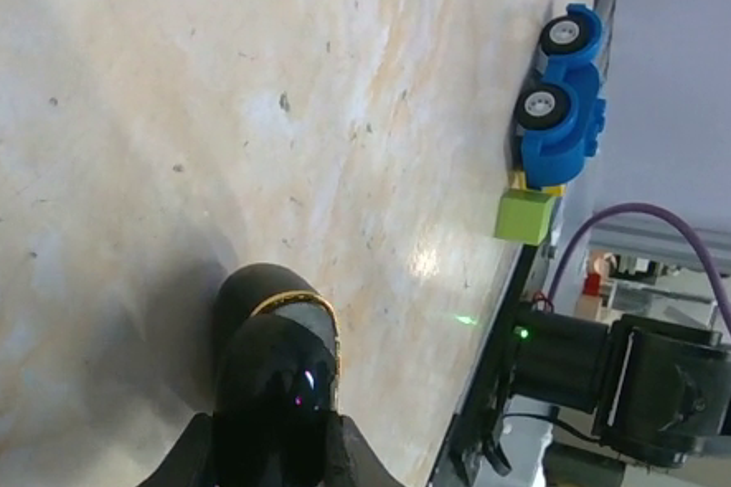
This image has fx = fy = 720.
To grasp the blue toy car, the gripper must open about 4cm.
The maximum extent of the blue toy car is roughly 9cm.
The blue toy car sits 38cm from the camera.
